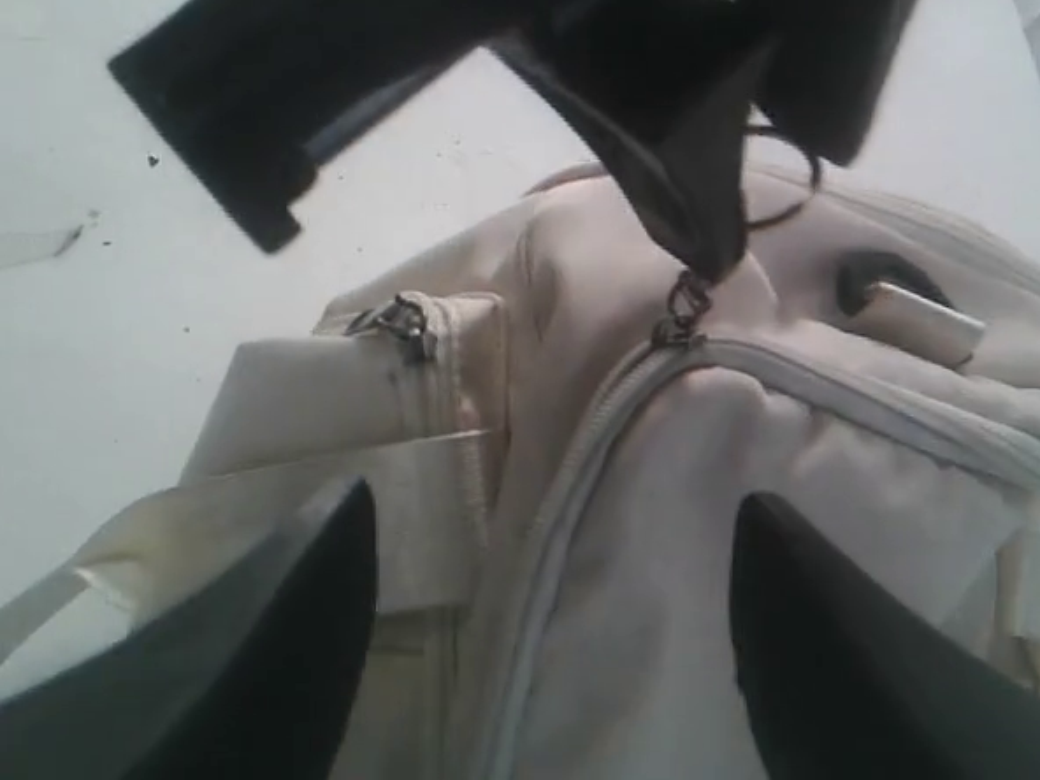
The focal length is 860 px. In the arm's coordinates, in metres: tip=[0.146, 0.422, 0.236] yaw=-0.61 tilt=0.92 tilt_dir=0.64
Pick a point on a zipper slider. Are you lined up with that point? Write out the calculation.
Zipper slider: pixel (408, 324)
Going straight down, the gripper lands at: (292, 698)
Offset right in the picture ≈ -0.007 m (measured in the arm's xy plane; from this camera angle, the point appears right of the landing spot)
Offset up in the picture ≈ 0.071 m
Picture right, in the arm's axes = (cos(yaw), sin(yaw)) = (cos(-0.61), sin(-0.61)) = (0.820, -0.573)
Picture up, in the arm's axes = (-sin(yaw), cos(yaw)) = (0.573, 0.820)
Move = offset right · picture right + offset up · picture up = -0.007 · (0.820, -0.573) + 0.071 · (0.573, 0.820) = (0.035, 0.062) m
New position = tip + move = (0.146, 0.422) + (0.035, 0.062) = (0.181, 0.484) m
Distance to move = √(0.035² + 0.062²) = 0.071 m
Lined up (within 0.02 m)? 0.071 ≥ 0.02, so no
